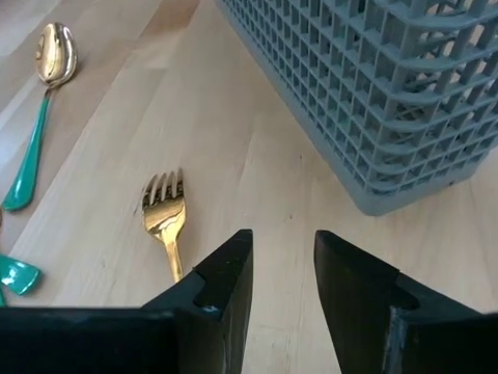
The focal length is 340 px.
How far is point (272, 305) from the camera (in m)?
0.180
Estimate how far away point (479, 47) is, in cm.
11.4
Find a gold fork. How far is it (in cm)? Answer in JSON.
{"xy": [164, 203], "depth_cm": 20.4}
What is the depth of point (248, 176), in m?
0.231
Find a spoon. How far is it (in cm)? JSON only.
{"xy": [56, 57], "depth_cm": 31.4}
